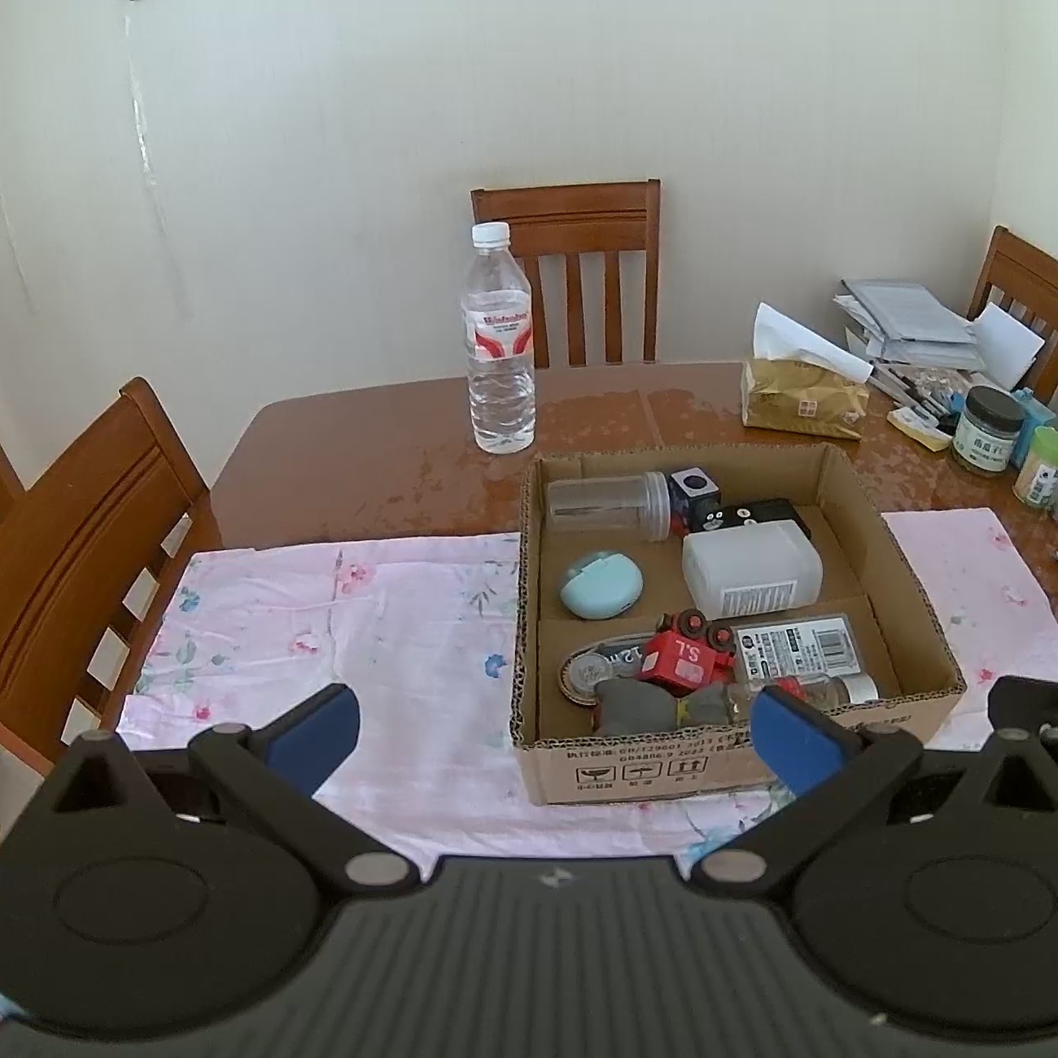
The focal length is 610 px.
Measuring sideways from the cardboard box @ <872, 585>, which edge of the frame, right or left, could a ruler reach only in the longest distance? left
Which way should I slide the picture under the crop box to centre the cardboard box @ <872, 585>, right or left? left
